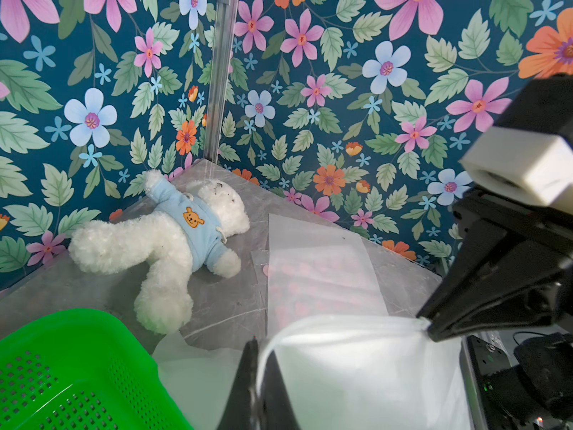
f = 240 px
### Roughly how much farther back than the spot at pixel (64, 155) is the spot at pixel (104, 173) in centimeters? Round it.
7 centimeters

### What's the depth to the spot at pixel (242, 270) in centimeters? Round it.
47 centimeters

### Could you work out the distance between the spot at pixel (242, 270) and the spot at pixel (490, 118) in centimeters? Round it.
57 centimeters

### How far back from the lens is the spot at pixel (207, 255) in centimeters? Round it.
41 centimeters

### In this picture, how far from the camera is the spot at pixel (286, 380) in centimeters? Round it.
12 centimeters

